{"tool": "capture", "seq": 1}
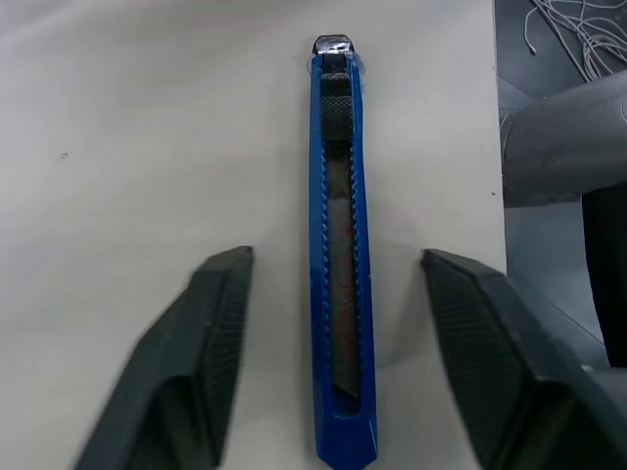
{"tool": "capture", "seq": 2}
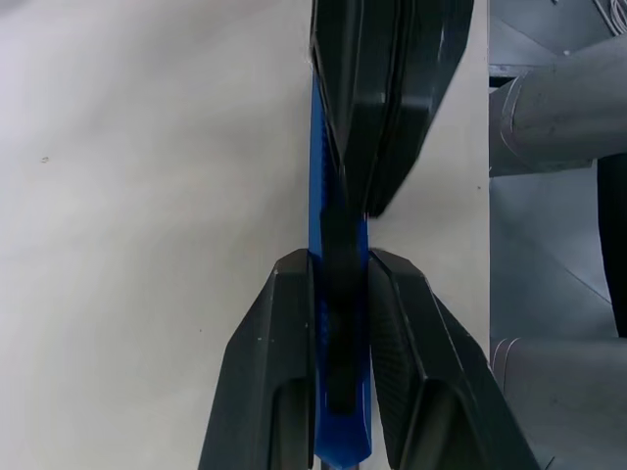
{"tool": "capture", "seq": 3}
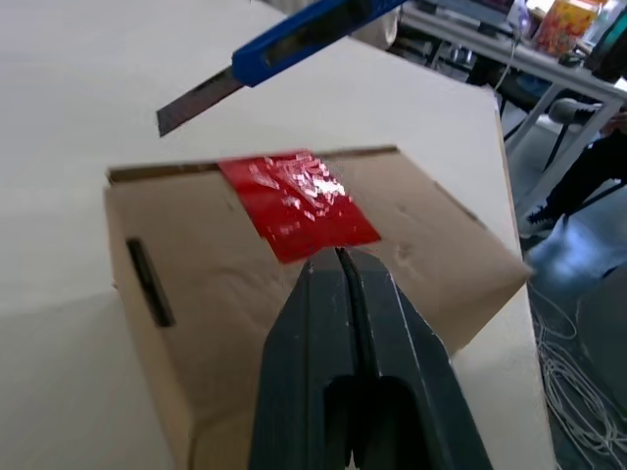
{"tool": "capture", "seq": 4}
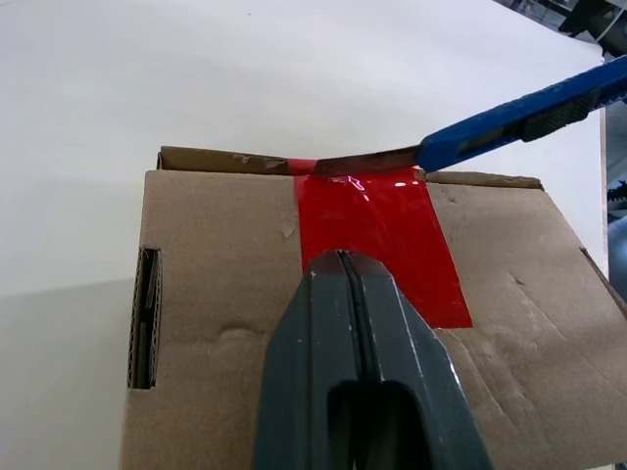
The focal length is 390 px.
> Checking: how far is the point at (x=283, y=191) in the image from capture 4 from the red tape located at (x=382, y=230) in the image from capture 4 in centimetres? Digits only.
3.3
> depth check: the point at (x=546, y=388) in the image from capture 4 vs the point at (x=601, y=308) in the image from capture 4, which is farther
point at (x=601, y=308) in the image from capture 4
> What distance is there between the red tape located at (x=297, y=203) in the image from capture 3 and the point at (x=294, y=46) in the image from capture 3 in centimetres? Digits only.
5.8
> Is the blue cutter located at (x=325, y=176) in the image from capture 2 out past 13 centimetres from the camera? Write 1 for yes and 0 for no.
0
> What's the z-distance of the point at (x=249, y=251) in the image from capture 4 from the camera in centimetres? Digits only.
10.5
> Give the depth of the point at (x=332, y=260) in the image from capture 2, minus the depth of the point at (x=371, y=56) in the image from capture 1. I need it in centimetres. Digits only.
-2.5
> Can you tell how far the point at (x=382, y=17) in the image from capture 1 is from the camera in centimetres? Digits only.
11.6
